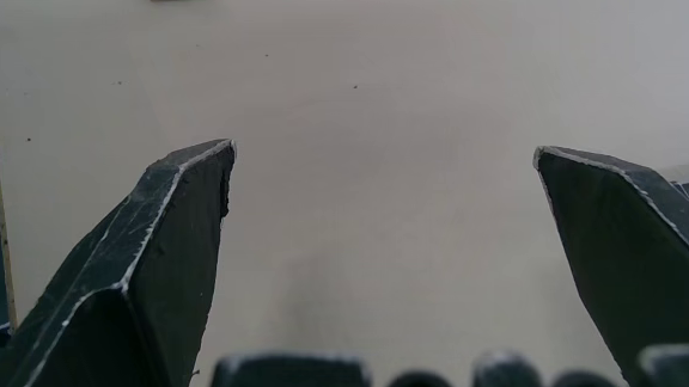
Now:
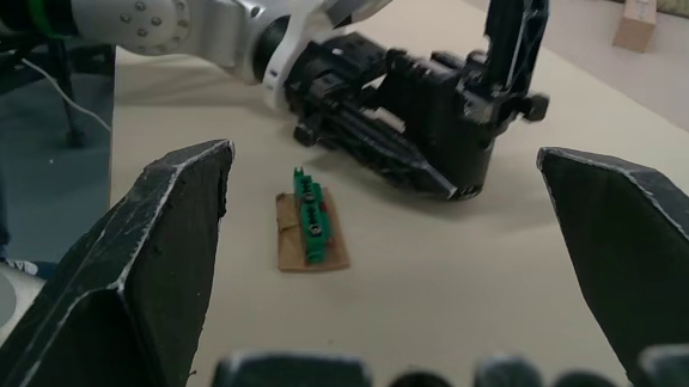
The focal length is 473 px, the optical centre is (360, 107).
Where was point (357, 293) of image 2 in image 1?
[219, 7]
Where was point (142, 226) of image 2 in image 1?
on the gripper
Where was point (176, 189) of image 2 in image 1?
on the gripper
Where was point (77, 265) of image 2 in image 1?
on the gripper
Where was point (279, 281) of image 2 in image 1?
[147, 4]
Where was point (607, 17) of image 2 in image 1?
out of view
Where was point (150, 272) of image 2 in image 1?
on the gripper
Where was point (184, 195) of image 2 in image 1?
on the gripper
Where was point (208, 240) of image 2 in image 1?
on the gripper
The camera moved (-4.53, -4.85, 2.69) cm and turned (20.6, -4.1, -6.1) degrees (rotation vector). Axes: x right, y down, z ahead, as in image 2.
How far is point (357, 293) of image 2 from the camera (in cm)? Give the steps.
Match in image 1: (219, 7)
Lens distortion: small
Corrected for the turn = (219, 7) rotated by (-20.6, 4.1, 6.1) degrees = (259, 167)
Shift in y = 167 - 293 = -126 px
Pixels from centre = 167 - 107 = 60 px
Depth = (focal length · move down - pixels from centre · move ahead) / shift = (473 · (-4.85) - 60 · 2.69) / (-126) = (-2294.05 - 161.4) / (-126) = -2455.45 / (-126) = 19.5 cm
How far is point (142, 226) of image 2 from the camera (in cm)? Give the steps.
Match in image 1: it moves with the camera, so can't triangulate
Depth ≈ 6.4 cm
